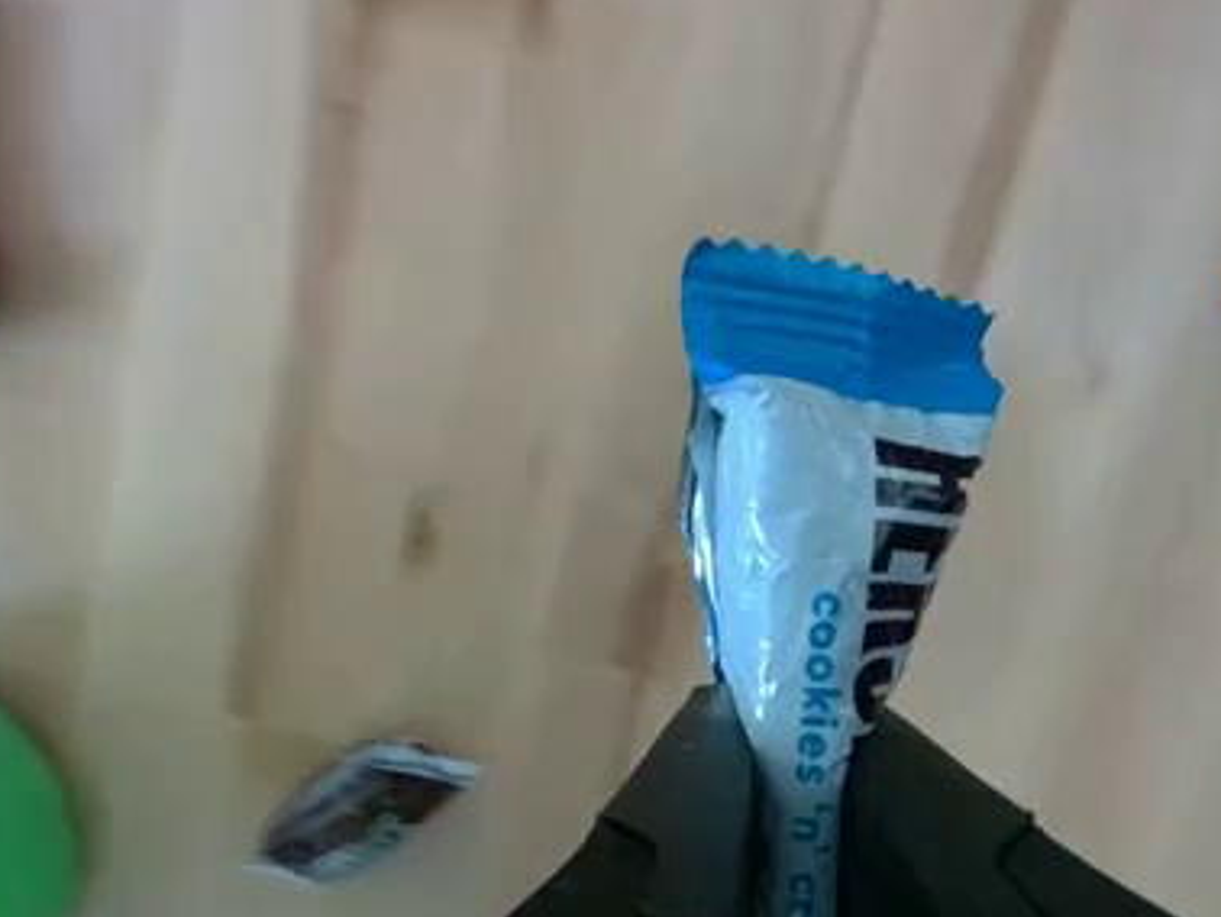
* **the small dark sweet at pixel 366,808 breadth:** 0.031 meters
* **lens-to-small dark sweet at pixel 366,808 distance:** 0.292 meters
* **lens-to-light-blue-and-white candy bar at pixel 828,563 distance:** 0.090 meters
